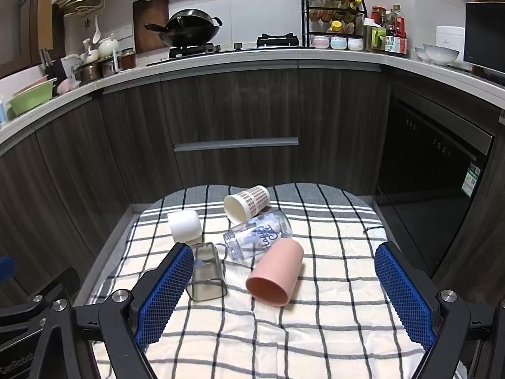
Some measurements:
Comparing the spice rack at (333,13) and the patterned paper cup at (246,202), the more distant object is the spice rack.
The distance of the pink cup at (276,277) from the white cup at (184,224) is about 23.3 cm.
